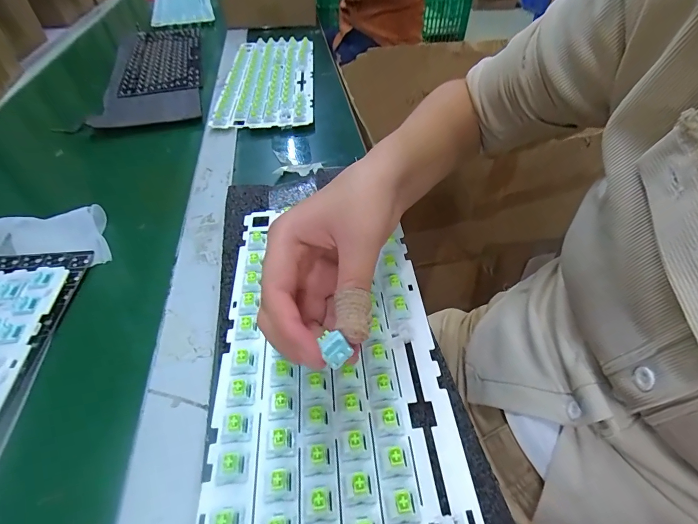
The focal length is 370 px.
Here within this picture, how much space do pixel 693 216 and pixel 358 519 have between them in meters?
0.203

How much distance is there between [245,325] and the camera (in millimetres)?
229

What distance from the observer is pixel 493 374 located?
0.338 metres

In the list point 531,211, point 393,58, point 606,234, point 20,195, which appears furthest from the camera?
point 393,58

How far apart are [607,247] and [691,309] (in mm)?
61

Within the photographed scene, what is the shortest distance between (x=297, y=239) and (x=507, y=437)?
0.253m

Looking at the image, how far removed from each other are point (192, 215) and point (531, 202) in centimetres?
68.6

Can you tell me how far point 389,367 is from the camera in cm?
21.7

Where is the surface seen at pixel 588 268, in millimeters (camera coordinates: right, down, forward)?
(155, 4, 238)

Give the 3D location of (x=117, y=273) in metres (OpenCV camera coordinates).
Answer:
(-0.428, 0.021, 0.680)

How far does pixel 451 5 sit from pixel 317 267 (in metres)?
1.986

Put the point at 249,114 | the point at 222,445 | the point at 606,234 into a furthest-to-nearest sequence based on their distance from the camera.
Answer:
the point at 249,114 > the point at 606,234 > the point at 222,445

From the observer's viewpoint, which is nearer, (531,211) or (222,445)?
(222,445)

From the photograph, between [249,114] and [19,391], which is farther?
[249,114]

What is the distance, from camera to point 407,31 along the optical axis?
49.88 inches

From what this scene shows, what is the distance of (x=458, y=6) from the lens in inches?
67.67

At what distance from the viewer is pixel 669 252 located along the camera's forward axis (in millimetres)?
170

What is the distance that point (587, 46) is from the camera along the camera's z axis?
0.220 metres

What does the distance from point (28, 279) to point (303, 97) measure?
14.77 inches

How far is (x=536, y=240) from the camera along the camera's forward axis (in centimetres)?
85.6

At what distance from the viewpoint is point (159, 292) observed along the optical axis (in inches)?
29.37

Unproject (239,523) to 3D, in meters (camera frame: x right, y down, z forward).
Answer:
(-0.049, 0.117, 0.164)

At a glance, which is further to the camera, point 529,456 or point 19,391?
point 529,456
